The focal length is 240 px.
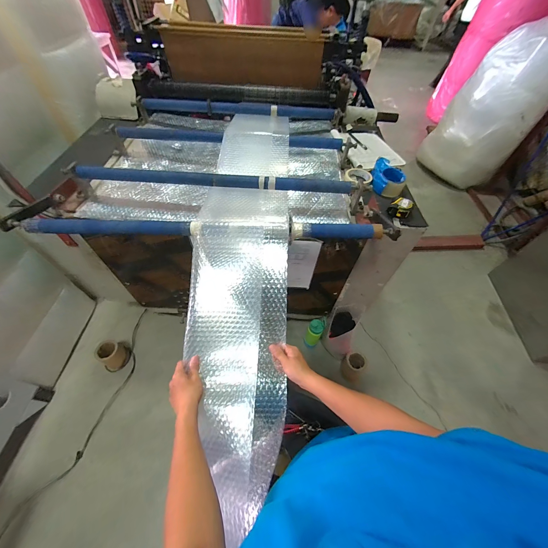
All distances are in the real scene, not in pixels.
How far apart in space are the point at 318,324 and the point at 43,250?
130.0 cm

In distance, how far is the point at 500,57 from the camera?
164.1 cm

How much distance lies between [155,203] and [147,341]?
857mm

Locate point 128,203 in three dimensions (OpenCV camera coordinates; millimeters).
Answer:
(-462, -224, 760)

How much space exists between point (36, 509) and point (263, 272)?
127.8 cm

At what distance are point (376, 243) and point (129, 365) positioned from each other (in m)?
1.281

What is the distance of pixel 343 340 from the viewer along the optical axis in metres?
1.181

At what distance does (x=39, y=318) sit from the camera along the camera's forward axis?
1060 millimetres

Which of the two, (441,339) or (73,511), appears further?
(441,339)

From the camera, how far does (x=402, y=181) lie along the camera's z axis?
0.829 meters

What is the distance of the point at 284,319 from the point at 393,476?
351 millimetres

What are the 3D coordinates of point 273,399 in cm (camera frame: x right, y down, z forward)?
(0.0, 27.2, 51.8)

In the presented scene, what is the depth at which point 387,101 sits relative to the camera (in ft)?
5.813

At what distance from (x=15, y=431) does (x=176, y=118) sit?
148.4 centimetres

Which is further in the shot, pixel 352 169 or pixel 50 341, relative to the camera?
pixel 50 341

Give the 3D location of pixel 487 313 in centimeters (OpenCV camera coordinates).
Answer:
(127.8, 23.4, 143.7)

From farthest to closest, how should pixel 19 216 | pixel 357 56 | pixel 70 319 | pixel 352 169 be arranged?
pixel 70 319
pixel 357 56
pixel 352 169
pixel 19 216

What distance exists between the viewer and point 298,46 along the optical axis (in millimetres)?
1094

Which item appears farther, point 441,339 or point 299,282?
point 441,339

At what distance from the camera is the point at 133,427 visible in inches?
44.48

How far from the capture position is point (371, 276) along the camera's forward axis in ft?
3.137

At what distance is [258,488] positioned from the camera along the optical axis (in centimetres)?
44.9

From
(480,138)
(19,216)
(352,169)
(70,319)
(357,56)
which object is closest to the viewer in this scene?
(19,216)
